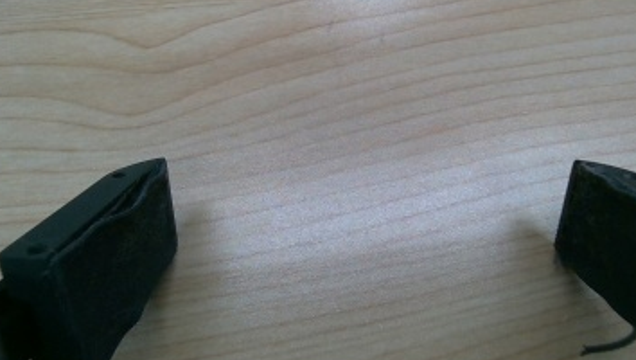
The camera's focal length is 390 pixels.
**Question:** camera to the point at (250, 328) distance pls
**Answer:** Its depth is about 9.3 cm.

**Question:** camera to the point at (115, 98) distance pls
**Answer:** Its depth is about 11.8 cm.

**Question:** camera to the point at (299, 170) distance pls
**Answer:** Its depth is about 10.7 cm.

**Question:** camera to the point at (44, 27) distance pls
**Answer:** Its depth is about 12.9 cm.

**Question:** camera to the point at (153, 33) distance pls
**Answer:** Its depth is about 12.6 cm.

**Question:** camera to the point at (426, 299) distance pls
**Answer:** Its depth is about 9.4 cm.

